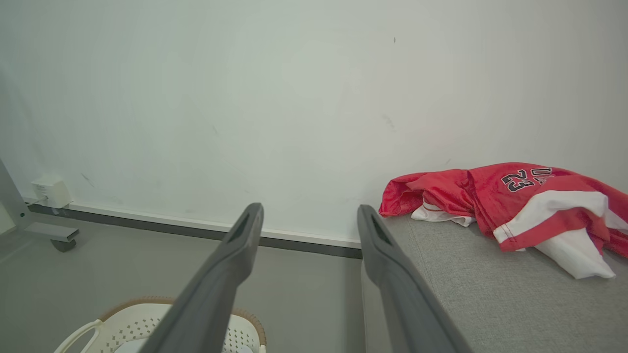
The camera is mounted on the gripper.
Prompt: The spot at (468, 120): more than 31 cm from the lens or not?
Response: Yes

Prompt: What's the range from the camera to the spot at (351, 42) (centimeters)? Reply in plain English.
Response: The depth of the spot at (351, 42) is 48.2 cm.

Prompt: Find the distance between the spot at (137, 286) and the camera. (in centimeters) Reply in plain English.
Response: The spot at (137, 286) appears at a camera distance of 62.5 cm.

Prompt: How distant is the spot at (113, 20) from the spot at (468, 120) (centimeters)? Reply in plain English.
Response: Going straight from the spot at (468, 120) to the spot at (113, 20) covers 83.5 cm.

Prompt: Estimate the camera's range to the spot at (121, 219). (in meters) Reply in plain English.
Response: Seen from the camera, the spot at (121, 219) lies at a depth of 0.805 m.

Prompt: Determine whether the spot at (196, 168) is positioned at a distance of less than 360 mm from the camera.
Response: No

